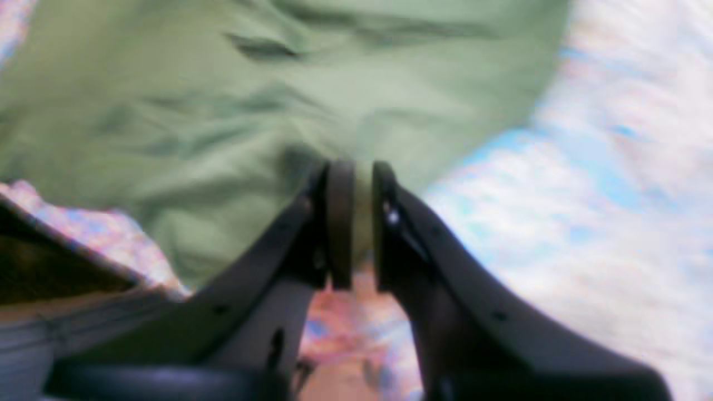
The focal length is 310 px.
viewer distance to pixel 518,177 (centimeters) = 19
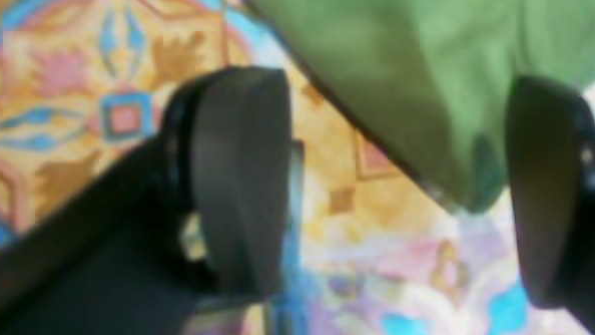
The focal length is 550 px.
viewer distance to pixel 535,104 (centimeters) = 9
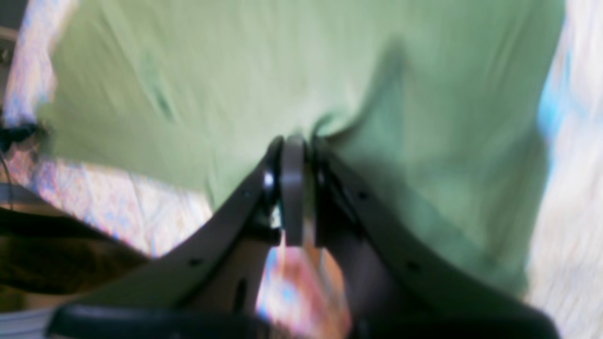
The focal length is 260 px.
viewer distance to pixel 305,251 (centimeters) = 20
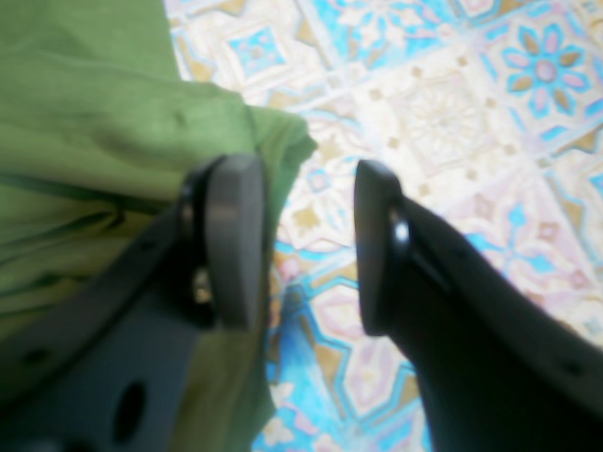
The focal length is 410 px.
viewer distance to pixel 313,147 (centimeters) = 24
